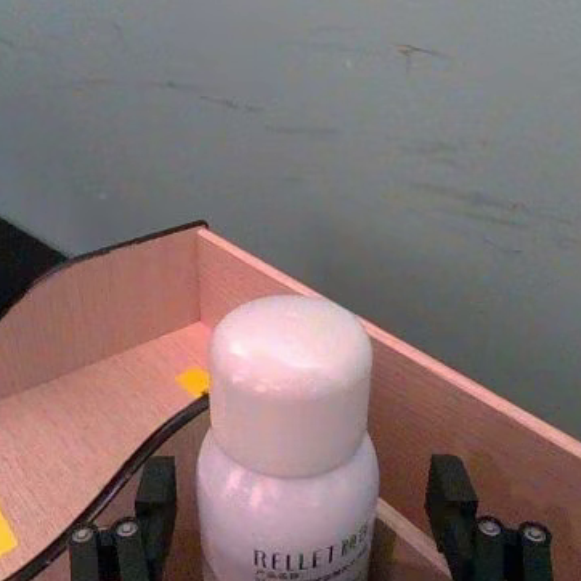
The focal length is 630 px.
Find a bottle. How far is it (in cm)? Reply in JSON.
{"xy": [286, 469], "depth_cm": 13.2}
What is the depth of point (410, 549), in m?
0.167
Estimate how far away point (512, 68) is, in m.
0.251
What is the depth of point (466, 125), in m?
0.274
